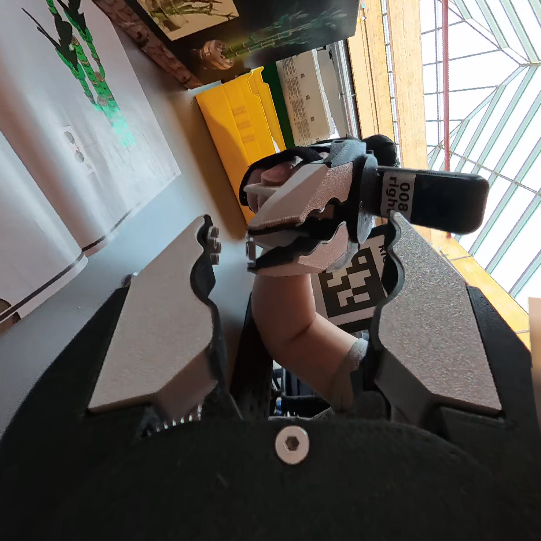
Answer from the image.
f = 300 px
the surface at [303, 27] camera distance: 0.345 meters
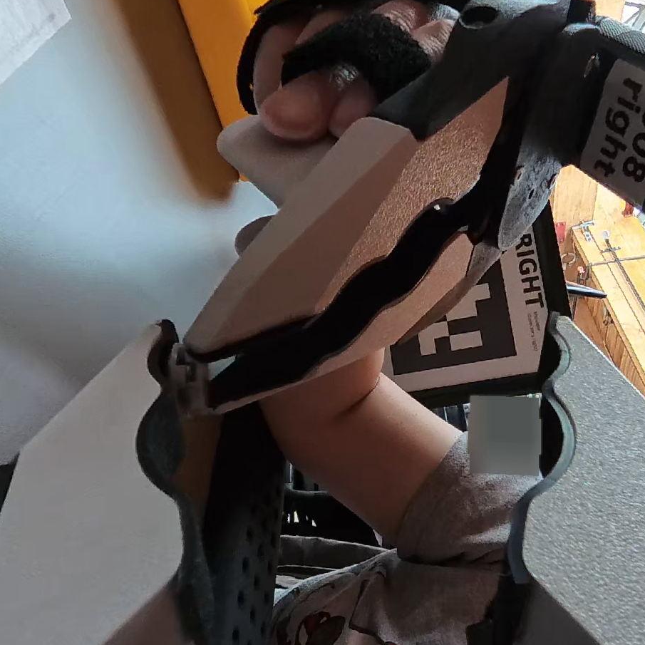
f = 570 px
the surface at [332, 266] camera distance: 0.122 meters
